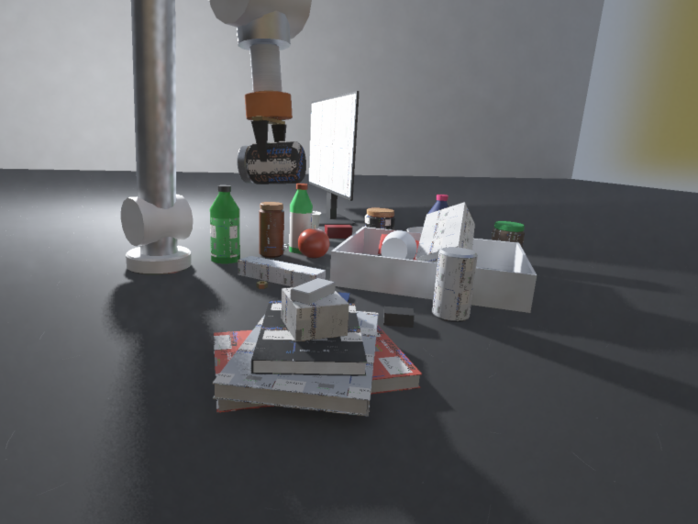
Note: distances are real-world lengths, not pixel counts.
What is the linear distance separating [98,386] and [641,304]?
3.291ft

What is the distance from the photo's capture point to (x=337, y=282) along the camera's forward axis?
3.065 ft

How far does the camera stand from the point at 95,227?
4.452ft

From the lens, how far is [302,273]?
89.7 centimetres

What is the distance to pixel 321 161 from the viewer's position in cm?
171.0

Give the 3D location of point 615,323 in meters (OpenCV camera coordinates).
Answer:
(0.491, 0.113, 0.823)

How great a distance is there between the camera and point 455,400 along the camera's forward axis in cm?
54.2

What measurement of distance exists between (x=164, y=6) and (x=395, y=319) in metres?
0.716

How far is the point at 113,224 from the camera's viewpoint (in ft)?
4.626

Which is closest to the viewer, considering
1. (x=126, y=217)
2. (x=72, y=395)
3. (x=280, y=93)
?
(x=72, y=395)

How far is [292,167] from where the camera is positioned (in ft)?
2.211

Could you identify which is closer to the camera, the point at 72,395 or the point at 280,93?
the point at 72,395

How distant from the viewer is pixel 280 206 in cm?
110.2

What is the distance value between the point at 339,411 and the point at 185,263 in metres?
0.640

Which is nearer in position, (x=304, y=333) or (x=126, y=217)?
(x=304, y=333)

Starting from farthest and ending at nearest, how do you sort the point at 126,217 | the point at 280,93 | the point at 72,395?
the point at 126,217
the point at 280,93
the point at 72,395

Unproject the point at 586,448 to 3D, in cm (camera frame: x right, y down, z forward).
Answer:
(24.9, 19.5, 46.9)

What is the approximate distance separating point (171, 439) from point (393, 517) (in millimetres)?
230

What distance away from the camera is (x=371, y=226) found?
120.8cm

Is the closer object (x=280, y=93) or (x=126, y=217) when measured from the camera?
(x=280, y=93)

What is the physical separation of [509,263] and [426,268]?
1.154ft

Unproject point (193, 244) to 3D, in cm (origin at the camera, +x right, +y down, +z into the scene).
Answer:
(-42.5, -4.8, 121.6)

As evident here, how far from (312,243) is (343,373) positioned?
2.062 ft
